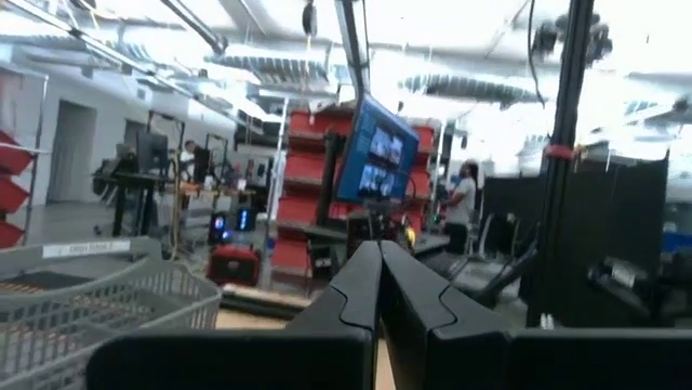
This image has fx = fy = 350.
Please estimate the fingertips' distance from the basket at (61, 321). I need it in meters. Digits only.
0.423
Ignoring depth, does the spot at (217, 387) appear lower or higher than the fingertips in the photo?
lower
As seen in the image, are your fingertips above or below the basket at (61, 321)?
above
